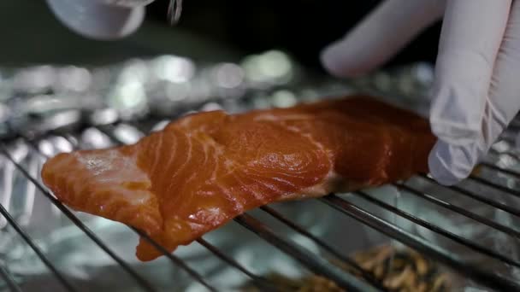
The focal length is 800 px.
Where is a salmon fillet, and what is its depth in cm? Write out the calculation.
Position in the image: (240, 165)
Edge pixels: (56, 195), (428, 131)
Span in the image = √((428 - 56)² + (195 - 131)²) = 377 px
Real span ≈ 15.0 cm
Depth = focal length × real span / span in the image = 800 × 15.0 / 377 = 31.8 cm
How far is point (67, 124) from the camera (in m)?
0.39
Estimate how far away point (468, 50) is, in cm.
28.4
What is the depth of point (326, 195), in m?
0.33
